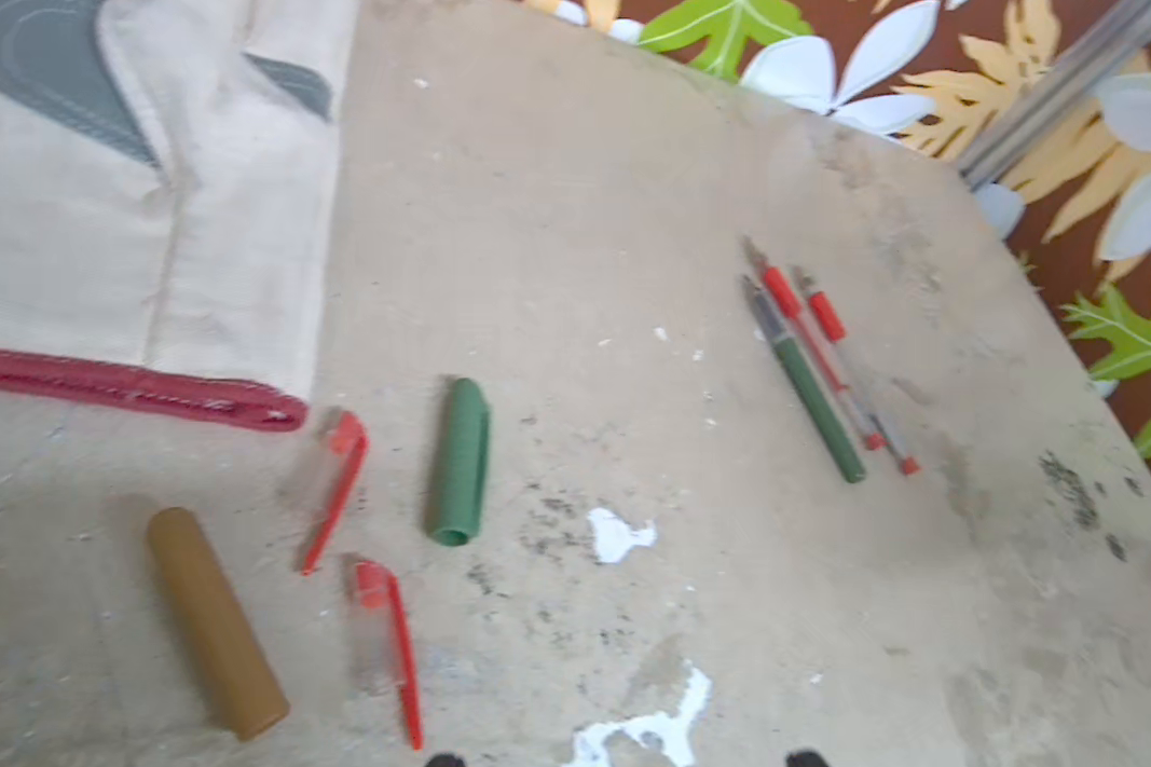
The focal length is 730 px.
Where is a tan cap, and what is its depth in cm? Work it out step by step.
Position in the image: (215, 620)
Opposite edges: (156, 513), (262, 732)
Size in the image = √((262 - 156)² + (732 - 513)²) = 243 px
Physical size ≈ 5.9 cm
Distance = focal length · physical size / size in the image = 730 · 5.9 / 243 = 17.7 cm
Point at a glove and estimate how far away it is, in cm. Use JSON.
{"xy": [43, 174], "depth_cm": 22.0}
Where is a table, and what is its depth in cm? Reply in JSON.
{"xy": [829, 588], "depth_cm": 32.6}
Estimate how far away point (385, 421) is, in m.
0.251
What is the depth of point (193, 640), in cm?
18.1
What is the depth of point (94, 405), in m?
0.205
